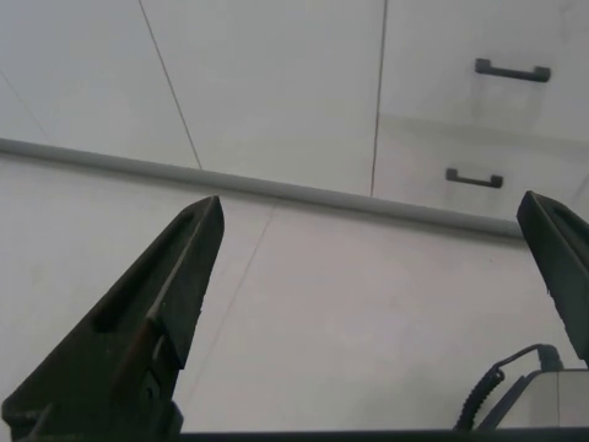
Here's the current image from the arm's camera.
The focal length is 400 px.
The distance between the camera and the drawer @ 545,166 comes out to 67.8 cm.
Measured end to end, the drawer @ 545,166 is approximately 36.2 cm.
